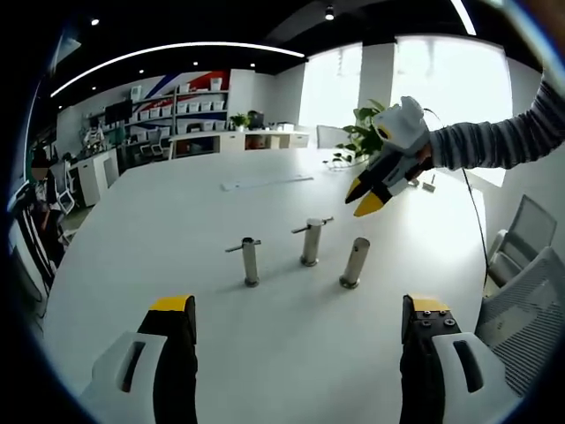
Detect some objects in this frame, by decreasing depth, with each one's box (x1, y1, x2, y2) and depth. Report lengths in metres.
- white storage bin: [200, 102, 212, 111], 3.851 m
- white storage bin: [177, 122, 188, 134], 3.774 m
- white storage bin: [210, 78, 222, 91], 3.747 m
- white storage bin: [177, 102, 188, 114], 3.514 m
- white storage bin: [162, 105, 172, 117], 3.357 m
- green potted plant: [230, 113, 250, 132], 2.892 m
- white cabinet: [220, 132, 245, 153], 2.589 m
- gray mesh chair: [316, 125, 350, 148], 1.661 m
- green potted plant: [332, 99, 386, 163], 0.766 m
- metal cylinder post: [339, 238, 370, 289], 0.216 m

